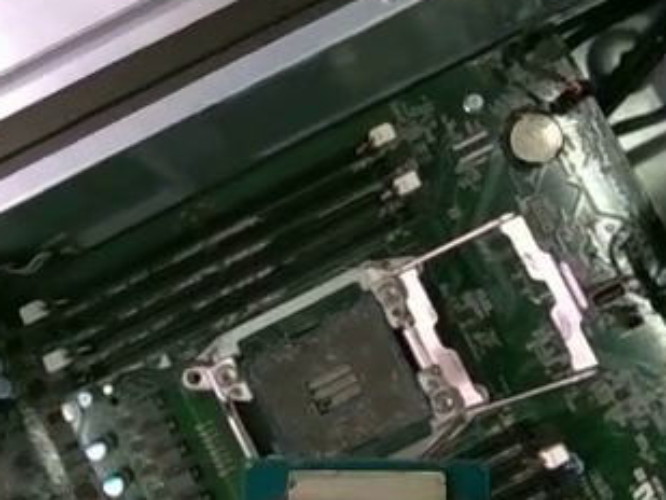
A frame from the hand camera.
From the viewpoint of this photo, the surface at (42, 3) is 36 centimetres away.
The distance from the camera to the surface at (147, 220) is 33 centimetres.
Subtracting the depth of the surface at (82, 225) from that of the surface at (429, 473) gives -15 centimetres.
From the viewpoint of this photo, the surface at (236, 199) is 33 centimetres away.
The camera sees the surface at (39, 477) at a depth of 33 centimetres.
